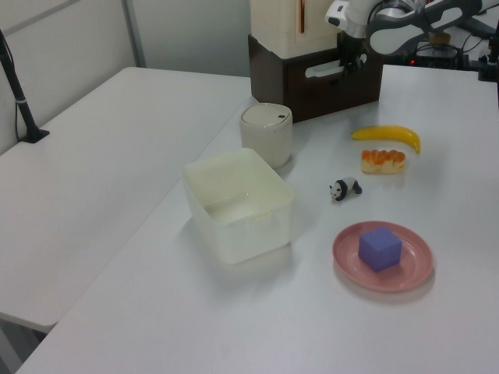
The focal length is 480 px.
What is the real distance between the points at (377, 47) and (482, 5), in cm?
22.9
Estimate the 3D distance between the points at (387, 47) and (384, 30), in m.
0.041
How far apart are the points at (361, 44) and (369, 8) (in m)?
0.134
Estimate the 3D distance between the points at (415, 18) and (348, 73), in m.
0.383
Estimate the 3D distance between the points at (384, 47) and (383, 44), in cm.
0.7
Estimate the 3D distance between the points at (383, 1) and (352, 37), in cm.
13.4
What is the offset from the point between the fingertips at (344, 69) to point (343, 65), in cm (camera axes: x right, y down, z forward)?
-0.3, -1.3, -0.2
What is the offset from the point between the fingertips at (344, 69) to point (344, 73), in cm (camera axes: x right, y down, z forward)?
-0.3, 1.5, -1.6
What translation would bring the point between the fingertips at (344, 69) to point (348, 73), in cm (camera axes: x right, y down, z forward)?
0.8, 1.6, -1.9
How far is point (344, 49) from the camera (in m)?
1.335
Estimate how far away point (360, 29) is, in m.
1.197
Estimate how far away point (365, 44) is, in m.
1.274
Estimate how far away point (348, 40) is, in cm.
125.5
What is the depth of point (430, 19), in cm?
100.1
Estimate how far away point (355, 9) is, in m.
1.156
